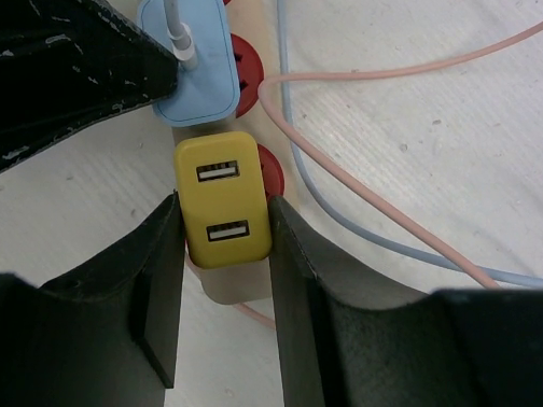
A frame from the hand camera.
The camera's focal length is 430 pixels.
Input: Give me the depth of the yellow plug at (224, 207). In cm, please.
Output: 12.4 cm
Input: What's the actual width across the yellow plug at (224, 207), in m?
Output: 0.025 m
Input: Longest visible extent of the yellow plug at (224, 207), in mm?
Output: 39 mm
